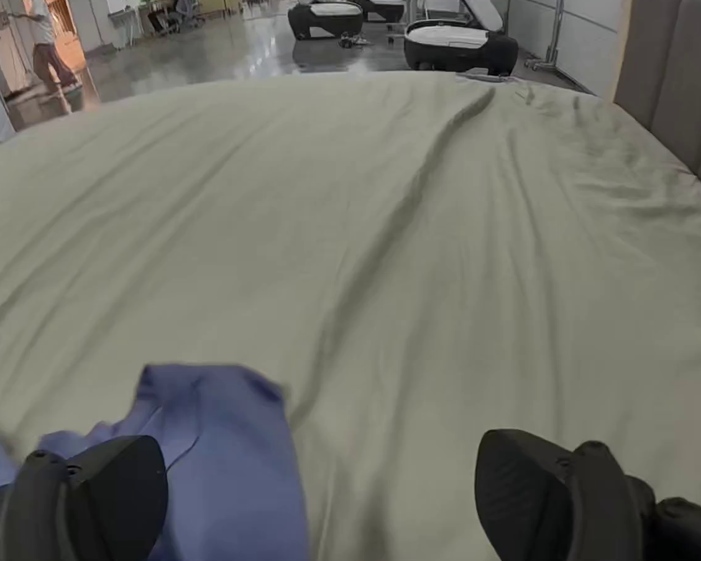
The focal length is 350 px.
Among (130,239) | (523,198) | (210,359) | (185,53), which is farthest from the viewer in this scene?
(185,53)

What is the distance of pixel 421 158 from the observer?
393 millimetres

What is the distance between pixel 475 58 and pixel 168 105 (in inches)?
74.35

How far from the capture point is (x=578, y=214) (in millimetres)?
328

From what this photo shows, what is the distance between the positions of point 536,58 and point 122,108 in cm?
340.0

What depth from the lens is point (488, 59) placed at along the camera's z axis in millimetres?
1769

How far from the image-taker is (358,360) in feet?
0.727

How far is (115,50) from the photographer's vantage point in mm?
4761

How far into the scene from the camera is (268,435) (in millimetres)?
172

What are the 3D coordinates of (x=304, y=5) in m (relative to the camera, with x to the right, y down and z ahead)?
(-0.379, -2.689, 2.764)

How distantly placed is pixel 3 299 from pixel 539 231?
548mm

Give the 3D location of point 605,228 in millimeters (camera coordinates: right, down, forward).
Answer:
(272, -54, 313)

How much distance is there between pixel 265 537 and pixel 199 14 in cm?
823.6

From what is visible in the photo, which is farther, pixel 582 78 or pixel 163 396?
pixel 582 78

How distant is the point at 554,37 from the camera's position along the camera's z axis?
87.07 inches

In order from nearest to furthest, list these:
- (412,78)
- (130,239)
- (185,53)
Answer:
(130,239), (412,78), (185,53)

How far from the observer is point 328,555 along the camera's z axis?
143 millimetres

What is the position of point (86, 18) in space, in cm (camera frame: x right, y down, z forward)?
(-484.3, -505.0, 416.7)

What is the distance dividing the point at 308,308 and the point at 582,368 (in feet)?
0.664

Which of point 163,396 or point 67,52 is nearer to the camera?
point 163,396

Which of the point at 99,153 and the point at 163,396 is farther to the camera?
the point at 99,153

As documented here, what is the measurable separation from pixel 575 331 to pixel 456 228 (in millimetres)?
135

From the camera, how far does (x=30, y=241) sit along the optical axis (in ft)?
1.022
